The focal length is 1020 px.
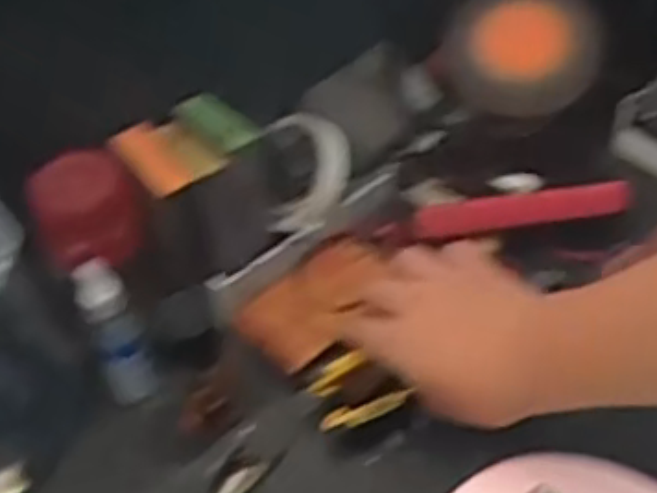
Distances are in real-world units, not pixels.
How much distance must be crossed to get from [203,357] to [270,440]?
8.5 centimetres

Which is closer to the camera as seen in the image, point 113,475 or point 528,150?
point 113,475

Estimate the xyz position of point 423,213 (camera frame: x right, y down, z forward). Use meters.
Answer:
(0.071, -0.025, 0.770)

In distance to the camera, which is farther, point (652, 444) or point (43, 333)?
point (43, 333)

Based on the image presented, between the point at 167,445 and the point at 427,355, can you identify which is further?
the point at 167,445

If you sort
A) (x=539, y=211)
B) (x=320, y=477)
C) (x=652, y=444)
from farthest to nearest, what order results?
(x=539, y=211), (x=320, y=477), (x=652, y=444)

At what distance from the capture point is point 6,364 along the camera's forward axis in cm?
67.0

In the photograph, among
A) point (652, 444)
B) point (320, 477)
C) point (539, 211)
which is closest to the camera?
point (652, 444)

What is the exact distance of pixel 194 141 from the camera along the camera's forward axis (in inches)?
27.86

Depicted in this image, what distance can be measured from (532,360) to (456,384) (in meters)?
0.06

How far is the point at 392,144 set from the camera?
2.627 ft

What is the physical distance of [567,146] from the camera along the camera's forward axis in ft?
2.74

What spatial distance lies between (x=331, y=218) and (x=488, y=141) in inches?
5.91

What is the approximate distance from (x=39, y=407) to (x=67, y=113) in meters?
0.21

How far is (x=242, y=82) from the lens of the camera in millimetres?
906

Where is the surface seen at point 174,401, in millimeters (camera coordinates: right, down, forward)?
(-111, 112, 736)

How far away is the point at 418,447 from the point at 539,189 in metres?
0.23

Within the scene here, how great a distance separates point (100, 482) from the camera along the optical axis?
69.9 cm

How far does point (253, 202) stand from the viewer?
0.73 metres

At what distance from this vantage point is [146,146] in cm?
69.8

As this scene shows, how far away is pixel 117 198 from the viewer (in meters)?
0.67

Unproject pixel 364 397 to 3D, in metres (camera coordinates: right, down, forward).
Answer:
(0.025, 0.105, 0.705)

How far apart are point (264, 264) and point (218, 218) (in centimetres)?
4.9
